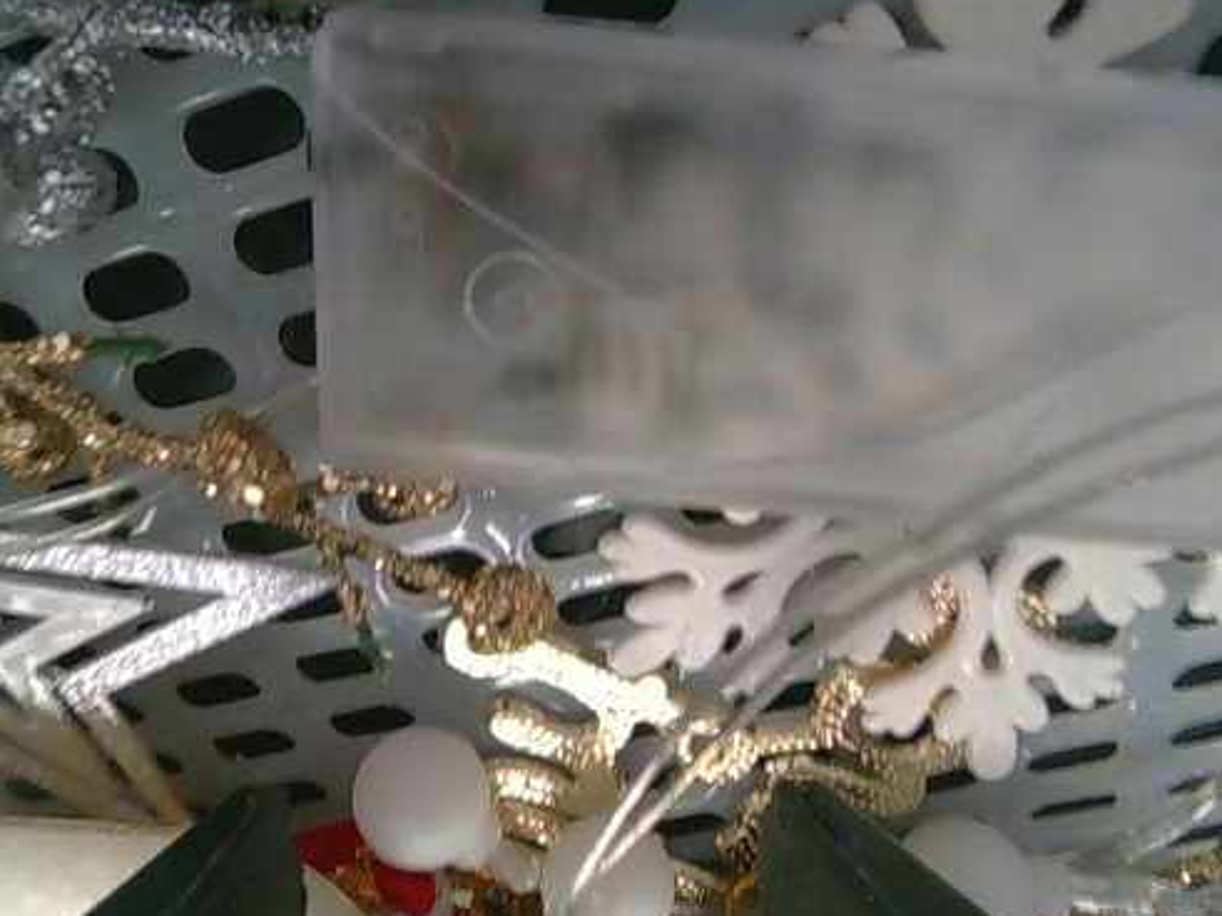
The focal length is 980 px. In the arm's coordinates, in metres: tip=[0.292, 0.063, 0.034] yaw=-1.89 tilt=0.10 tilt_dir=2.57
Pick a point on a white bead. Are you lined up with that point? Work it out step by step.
White bead: at (424, 800)
Spot straight below the gripper: (536, 707)
Gap right in the picture ≈ -0.012 m
Gap up in the picture ≈ -0.007 m
Picture right, in the arm's axes = (cos(yaw), sin(yaw)) = (cos(-1.89), sin(-1.89)) = (-0.314, -0.949)
Picture up, in the arm's axes = (-sin(yaw), cos(yaw)) = (0.949, -0.314)
Move = gap right * picture right + gap up * picture up = -0.012 * (-0.314, -0.949) + (-0.007) * (0.949, -0.314) = (-0.003, 0.014) m
Target = tip + move = (0.292, 0.063) + (-0.003, 0.014) = (0.289, 0.077) m
Distance to move = sqrt((-0.003)^2 + 0.014^2) = 0.014 m
Lined up (within 0.02 m)? 0.014 < 0.02, so yes
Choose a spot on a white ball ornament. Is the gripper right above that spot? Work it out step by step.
White ball ornament: at (966, 852)
Spot straight below the gripper: (536, 707)
Gap right in the picture ≈ 0.051 m
Gap up in the picture ≈ -0.019 m
Picture right, in the arm's axes = (cos(yaw), sin(yaw)) = (cos(-1.89), sin(-1.89)) = (-0.314, -0.949)
Picture up, in the arm's axes = (-sin(yaw), cos(yaw)) = (0.949, -0.314)
Move = gap right * picture right + gap up * picture up = 0.051 * (-0.314, -0.949) + (-0.019) * (0.949, -0.314) = (-0.034, -0.042) m
Target = tip + move = (0.292, 0.063) + (-0.034, -0.042) = (0.258, 0.021) m
Distance to move = sqrt((-0.034)^2 + (-0.042)^2) = 0.054 m
Lined up (within 0.02 m)? 0.054 >= 0.02, so no
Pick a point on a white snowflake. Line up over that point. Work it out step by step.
White snowflake: at (989, 3)
Spot straight below the gripper: (536, 707)
Gap right in the picture ≈ 0.033 m
Gap up in the picture ≈ 0.071 m
Picture right, in the arm's axes = (cos(yaw), sin(yaw)) = (cos(-1.89), sin(-1.89)) = (-0.314, -0.949)
Picture up, in the arm's axes = (-sin(yaw), cos(yaw)) = (0.949, -0.314)
Move = gap right * picture right + gap up * picture up = 0.033 * (-0.314, -0.949) + 0.071 * (0.949, -0.314) = (0.057, -0.054) m
Target = tip + move = (0.292, 0.063) + (0.057, -0.054) = (0.349, 0.009) m
Distance to move = sqrt(0.057^2 + (-0.054)^2) = 0.079 m
Lined up before the move (within 0.02 m)? 0.079 >= 0.02, so no
